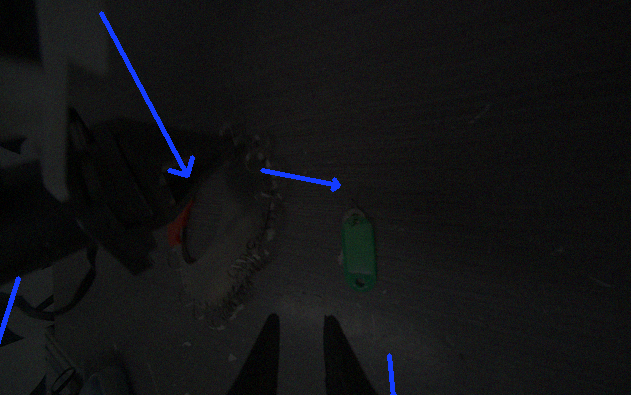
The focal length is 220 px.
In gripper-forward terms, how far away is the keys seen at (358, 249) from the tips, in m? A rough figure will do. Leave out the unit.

0.06

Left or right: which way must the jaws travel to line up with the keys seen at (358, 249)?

right

